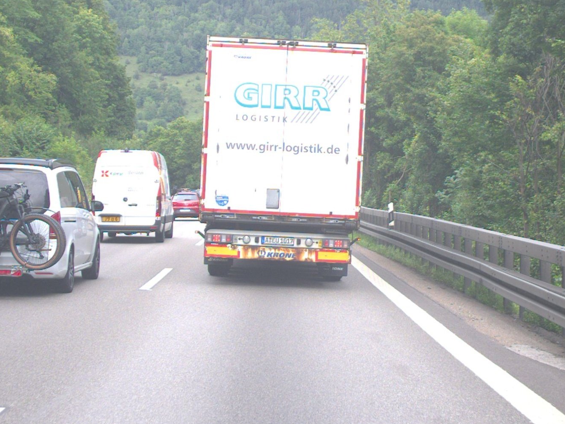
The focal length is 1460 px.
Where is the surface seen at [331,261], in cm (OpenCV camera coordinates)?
(77, 77, 2262)

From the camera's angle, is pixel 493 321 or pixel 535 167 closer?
pixel 493 321

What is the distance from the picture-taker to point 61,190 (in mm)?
19196

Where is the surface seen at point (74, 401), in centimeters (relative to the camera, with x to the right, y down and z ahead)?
(-146, 132, 1027)

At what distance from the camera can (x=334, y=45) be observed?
73.1ft

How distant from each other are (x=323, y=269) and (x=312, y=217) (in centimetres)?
207

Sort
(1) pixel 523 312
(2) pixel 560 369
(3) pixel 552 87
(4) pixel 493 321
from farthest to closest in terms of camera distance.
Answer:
(3) pixel 552 87
(1) pixel 523 312
(4) pixel 493 321
(2) pixel 560 369

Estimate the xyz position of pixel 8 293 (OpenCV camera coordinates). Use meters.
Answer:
(-3.46, 1.02, 18.47)

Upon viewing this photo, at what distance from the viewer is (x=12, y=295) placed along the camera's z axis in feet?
66.1

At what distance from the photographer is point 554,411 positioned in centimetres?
1045

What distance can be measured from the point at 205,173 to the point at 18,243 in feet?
13.7

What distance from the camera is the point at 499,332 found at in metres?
17.2

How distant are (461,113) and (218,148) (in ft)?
130

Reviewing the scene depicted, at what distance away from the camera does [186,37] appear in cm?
2221

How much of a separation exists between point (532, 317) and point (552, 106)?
84.2 ft

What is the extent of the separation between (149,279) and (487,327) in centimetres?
781

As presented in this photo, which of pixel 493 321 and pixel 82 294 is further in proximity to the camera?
pixel 82 294

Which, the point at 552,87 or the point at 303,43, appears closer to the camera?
the point at 303,43

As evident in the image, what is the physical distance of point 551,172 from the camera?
145ft

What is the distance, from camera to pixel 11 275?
1826 centimetres

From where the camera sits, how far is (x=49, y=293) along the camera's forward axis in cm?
1876

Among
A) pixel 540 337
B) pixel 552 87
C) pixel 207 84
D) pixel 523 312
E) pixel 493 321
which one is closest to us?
pixel 540 337

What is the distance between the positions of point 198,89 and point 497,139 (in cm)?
3026
